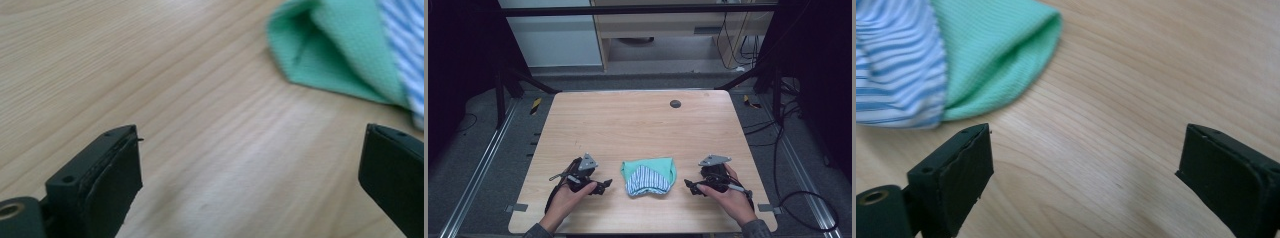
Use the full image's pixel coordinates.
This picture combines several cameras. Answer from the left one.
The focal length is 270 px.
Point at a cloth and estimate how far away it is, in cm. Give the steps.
Pixel: (355, 42)
Edge pixels: (280, 66), (383, 36)
Apparent size = sqrt((383 - 280)^2 + (66 - 36)^2) = 107 px
Physical size ≈ 5.8 cm
Depth = focal length * physical size / apparent size = 270 * 5.8 / 107 = 14.6 cm
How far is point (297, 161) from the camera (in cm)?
13.4
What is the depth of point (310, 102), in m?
0.15
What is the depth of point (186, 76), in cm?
15.7
